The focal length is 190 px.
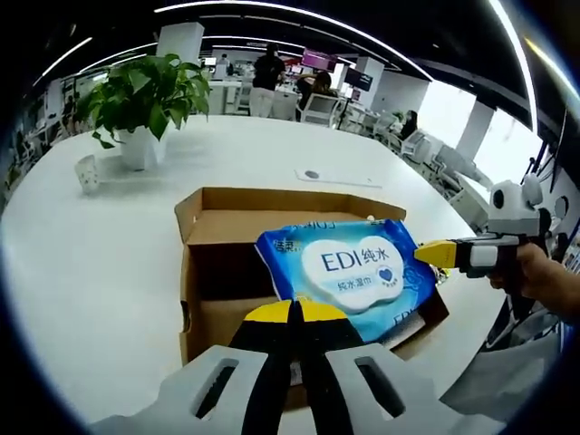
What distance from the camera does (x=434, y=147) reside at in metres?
3.83

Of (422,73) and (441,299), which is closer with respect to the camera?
(441,299)

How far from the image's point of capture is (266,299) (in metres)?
0.23

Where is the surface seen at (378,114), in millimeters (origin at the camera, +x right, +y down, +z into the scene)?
(1723, -2124, 3377)

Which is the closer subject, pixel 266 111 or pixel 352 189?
pixel 352 189

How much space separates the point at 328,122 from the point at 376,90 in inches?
196.93

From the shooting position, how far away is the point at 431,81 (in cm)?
357.9

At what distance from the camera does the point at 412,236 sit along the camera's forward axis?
0.42 metres

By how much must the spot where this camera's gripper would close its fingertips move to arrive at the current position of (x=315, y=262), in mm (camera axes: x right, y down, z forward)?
(17, -14, 21)

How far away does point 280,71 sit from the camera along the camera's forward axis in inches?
82.61

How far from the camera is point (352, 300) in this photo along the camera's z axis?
13.2cm

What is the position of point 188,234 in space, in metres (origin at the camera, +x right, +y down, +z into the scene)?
(-0.119, 0.021, 0.186)

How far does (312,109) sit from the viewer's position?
2321mm

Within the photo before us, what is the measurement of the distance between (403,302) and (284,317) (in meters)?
0.12

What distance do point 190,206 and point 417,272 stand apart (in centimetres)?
27.4

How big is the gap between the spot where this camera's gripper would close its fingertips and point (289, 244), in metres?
0.04

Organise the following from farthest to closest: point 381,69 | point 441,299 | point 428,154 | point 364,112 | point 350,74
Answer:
point 381,69 → point 428,154 → point 364,112 → point 350,74 → point 441,299

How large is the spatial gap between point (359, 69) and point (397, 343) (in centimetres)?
741.6

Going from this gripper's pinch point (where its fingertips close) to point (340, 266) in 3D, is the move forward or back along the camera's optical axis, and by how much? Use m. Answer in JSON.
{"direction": "forward", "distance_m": 0.026}

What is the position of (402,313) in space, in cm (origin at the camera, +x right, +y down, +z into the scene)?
(9.5, 8.8, 13.7)

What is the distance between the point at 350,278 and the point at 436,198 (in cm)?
79.4

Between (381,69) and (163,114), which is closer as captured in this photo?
(163,114)

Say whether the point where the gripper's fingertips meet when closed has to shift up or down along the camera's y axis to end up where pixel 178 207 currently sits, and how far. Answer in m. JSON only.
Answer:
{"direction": "up", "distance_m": 0.059}

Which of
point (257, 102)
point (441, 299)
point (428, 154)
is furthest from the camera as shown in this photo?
point (428, 154)

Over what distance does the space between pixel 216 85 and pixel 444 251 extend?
10.284 feet

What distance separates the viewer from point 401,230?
7.64 inches

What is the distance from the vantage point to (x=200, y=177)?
0.41 metres
